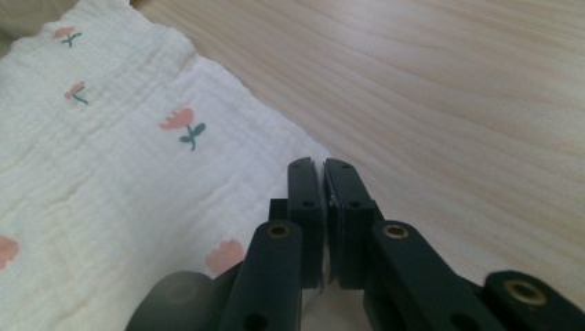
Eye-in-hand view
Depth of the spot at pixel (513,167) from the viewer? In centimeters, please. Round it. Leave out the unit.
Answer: 11
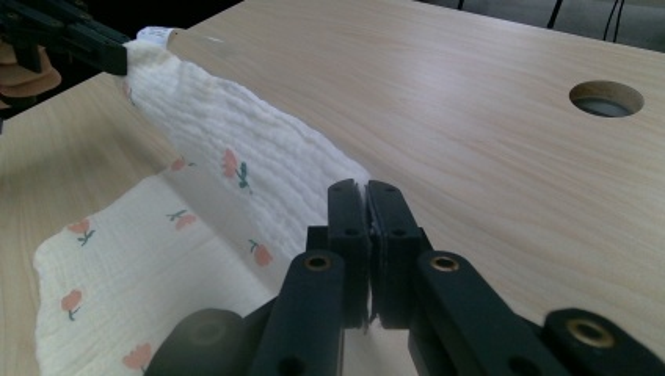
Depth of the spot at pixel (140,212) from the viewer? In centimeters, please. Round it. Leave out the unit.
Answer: 29
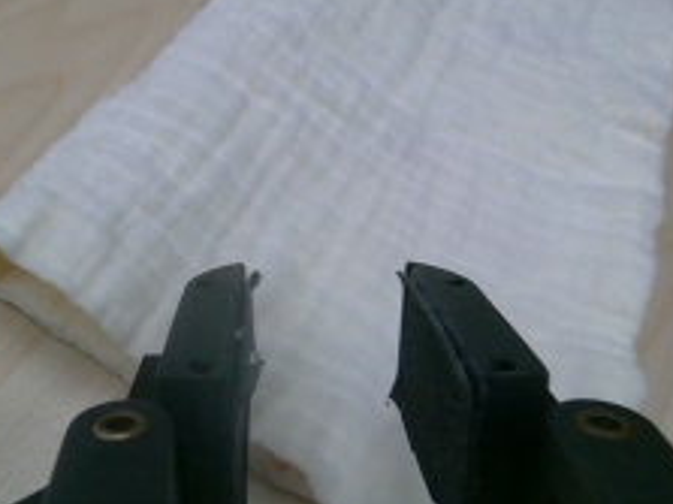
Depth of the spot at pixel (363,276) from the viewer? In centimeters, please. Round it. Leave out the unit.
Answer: 16
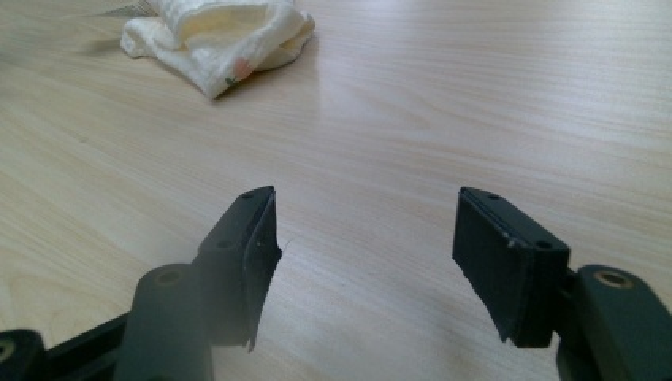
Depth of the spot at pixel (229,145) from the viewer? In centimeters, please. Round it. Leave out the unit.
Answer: 20
